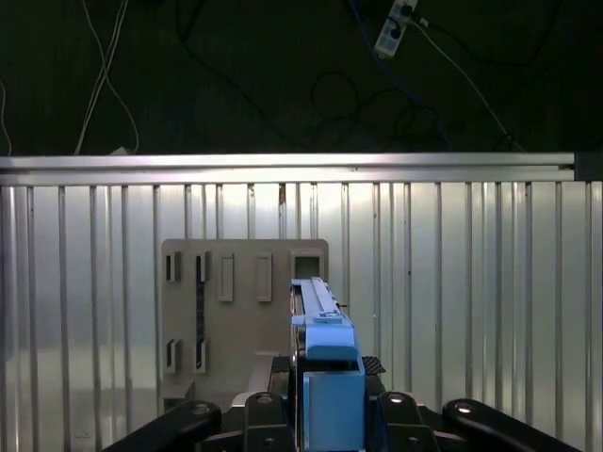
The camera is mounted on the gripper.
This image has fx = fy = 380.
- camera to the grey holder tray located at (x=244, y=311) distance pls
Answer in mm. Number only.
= 467
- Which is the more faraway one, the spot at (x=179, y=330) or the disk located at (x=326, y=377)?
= spot at (x=179, y=330)
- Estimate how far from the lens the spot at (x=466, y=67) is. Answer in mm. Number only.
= 1321
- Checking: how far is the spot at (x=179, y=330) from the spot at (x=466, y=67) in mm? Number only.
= 1337
